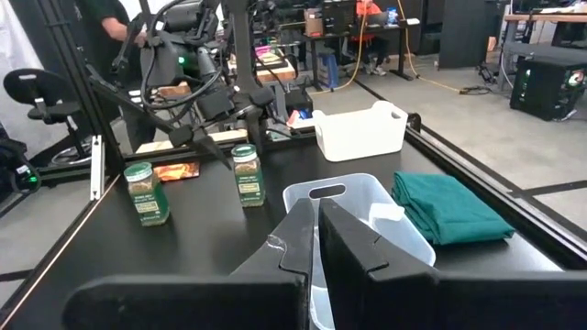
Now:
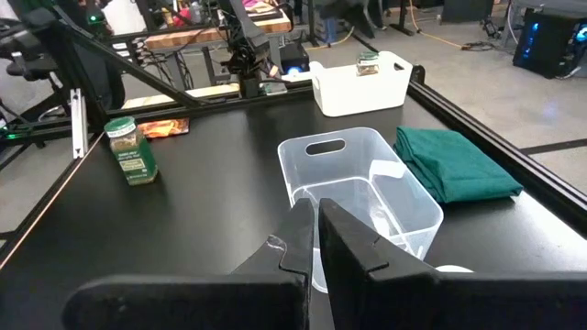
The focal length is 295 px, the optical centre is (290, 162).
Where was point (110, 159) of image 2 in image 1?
[125, 201]
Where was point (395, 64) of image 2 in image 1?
[392, 113]
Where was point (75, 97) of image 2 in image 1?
[96, 143]
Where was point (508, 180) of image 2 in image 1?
[500, 223]
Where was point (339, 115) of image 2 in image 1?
[341, 160]
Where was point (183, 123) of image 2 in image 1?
[194, 167]
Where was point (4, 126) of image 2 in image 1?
[27, 170]
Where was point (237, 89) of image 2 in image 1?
[244, 135]
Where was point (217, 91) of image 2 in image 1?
[226, 136]
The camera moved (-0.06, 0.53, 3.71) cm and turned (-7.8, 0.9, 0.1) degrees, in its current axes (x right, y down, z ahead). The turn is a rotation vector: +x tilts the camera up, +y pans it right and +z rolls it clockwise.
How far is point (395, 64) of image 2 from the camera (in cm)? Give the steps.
In image 1: (392, 113)
Lens distortion: small
With the camera's turn undone = (392, 113) rotated by (7.8, -0.9, -0.1) degrees = (390, 71)
Shift in y = 71 − 64 = 7 px, too small to triangulate
Depth by eye ≈ 67.4 cm
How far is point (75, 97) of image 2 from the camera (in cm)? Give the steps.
In image 1: (96, 143)
Lens distortion: small
With the camera's turn undone = (96, 143) rotated by (7.8, -0.9, -0.1) degrees = (86, 102)
Shift in x = 86 − 75 = 11 px
Pixels from centre = 86 − 290 = -204 px
Depth = (focal length × move right − pixels from centre × move ahead) / shift = (295 × (-0.06) − (-204) × 3.71) / 11 = (-17.7 − (-756.84)) / 11 = 739.14 / 11 = 67.2 cm
